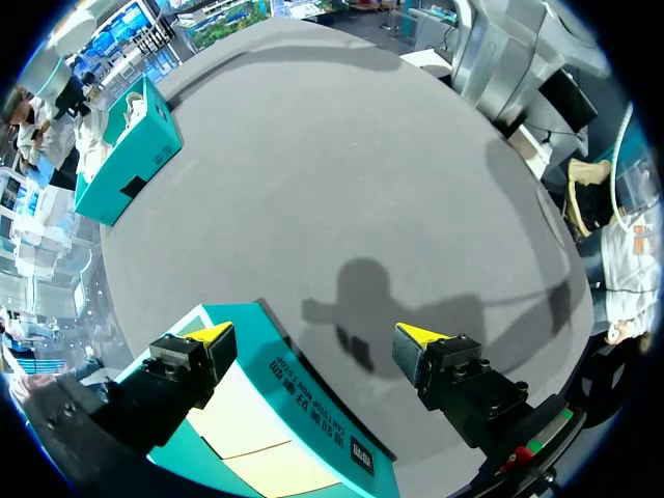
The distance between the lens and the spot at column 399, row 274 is 29.9 cm.
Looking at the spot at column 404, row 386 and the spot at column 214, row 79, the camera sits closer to the spot at column 404, row 386.
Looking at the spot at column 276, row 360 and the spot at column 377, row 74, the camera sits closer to the spot at column 276, row 360.
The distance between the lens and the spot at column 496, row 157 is 32.2 cm.
